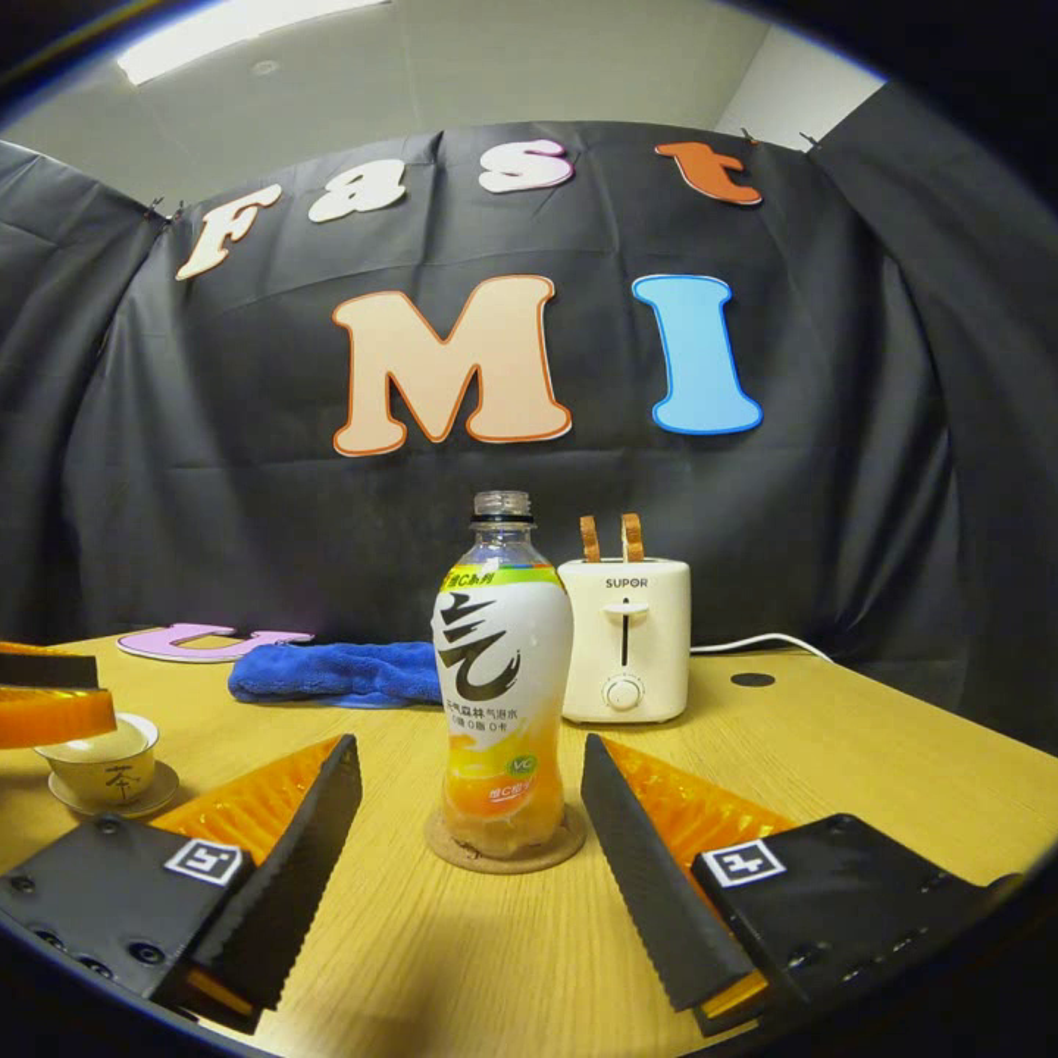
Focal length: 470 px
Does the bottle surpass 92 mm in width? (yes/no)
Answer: No.
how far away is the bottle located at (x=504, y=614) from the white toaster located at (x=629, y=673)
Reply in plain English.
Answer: Just about 278 mm.
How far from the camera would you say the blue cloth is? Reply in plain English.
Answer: It's 496 mm away.
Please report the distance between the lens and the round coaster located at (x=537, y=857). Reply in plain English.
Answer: 204 mm or so.
